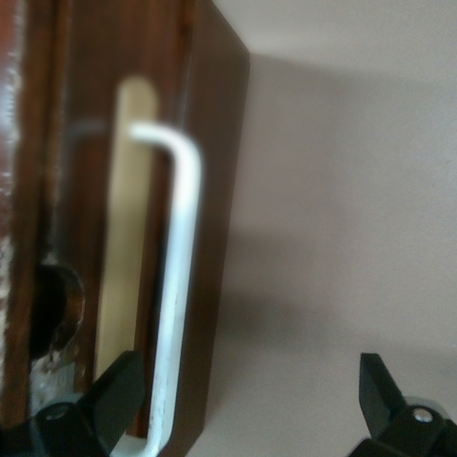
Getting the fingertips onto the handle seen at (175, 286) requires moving 35 mm left, 37 mm up and 10 mm forward.
